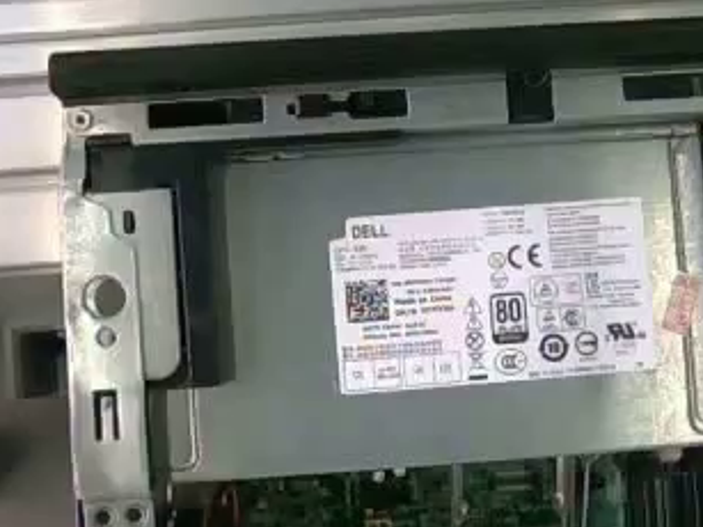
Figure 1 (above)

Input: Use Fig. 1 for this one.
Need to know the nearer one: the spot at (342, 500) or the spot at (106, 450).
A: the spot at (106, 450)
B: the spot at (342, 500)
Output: A
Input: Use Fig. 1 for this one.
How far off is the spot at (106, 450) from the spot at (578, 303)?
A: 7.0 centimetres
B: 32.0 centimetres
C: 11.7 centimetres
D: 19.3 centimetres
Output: C
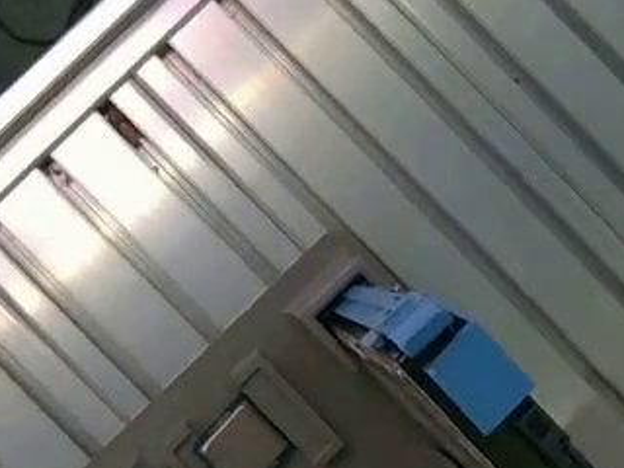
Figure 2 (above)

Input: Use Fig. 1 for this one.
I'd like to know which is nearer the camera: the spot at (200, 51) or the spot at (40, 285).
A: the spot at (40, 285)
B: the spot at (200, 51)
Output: B
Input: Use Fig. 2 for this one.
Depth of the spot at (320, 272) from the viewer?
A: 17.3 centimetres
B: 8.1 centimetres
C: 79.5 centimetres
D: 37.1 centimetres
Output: D
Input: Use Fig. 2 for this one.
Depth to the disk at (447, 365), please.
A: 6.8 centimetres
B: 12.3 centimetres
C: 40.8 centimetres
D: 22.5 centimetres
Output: D
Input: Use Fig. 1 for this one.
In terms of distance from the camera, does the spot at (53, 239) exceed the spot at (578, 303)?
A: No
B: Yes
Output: B
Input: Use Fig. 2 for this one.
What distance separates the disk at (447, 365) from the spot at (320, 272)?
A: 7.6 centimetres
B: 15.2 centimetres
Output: B
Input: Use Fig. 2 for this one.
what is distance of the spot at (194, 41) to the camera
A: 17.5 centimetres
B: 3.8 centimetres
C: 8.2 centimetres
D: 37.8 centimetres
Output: D
